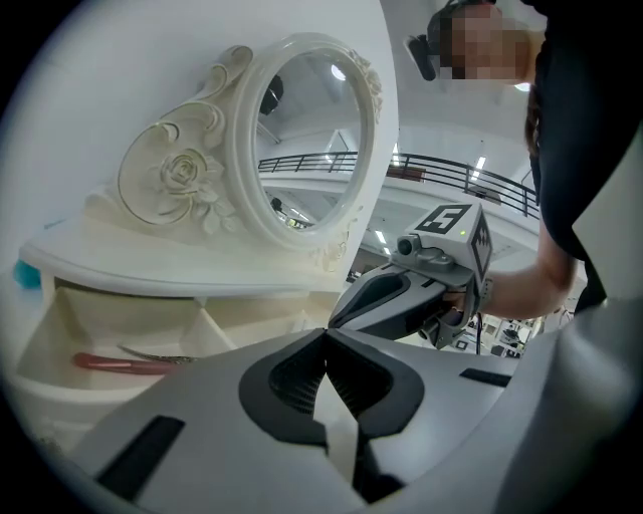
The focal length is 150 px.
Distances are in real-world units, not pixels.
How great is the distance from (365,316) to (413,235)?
0.107 meters

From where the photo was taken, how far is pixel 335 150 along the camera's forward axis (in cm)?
406.9

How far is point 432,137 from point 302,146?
404.6 cm

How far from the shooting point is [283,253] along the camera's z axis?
36.8cm

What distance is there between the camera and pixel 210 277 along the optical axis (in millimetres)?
137

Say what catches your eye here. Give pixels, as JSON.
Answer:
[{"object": "ornate white mirror", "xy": [300, 140]}, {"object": "red stick", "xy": [110, 360]}]

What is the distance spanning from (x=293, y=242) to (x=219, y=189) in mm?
203

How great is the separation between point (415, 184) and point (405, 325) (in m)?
3.094

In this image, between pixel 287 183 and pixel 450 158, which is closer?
pixel 450 158

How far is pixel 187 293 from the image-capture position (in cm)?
10.3

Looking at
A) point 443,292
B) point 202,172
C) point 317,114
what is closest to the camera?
point 443,292

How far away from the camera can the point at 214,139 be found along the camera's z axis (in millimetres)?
160

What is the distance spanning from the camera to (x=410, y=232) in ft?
0.551

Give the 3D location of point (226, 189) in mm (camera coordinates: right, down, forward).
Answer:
(-157, -107, 212)

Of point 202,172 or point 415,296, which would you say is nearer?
point 415,296

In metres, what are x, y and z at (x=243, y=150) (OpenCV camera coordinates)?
(-0.124, -0.165, 0.195)

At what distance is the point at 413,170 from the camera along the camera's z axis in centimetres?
266.7

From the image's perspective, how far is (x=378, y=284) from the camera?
160mm
